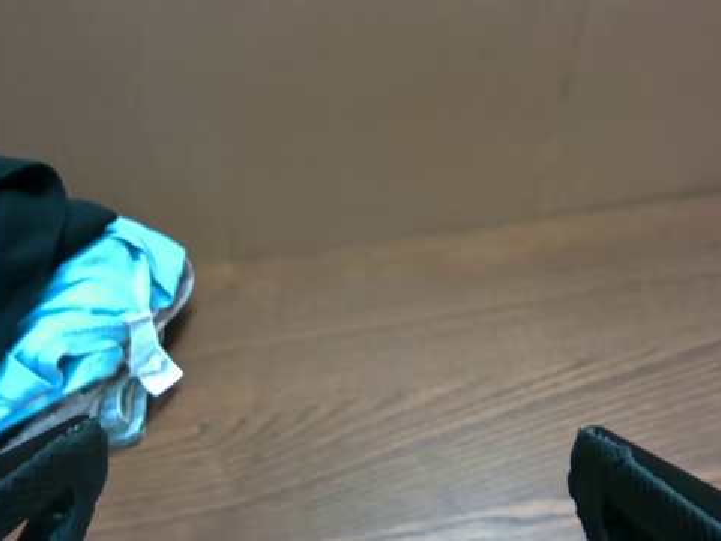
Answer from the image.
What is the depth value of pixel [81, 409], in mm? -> Roughly 369 millimetres
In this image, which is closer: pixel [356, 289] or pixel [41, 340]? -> Pixel [41, 340]
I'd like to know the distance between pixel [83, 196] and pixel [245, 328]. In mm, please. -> Roughly 237 millimetres
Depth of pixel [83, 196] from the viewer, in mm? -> Roughly 535 millimetres
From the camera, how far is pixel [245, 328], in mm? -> Roughly 530 millimetres
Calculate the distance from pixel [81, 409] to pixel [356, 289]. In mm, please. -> Roughly 311 millimetres
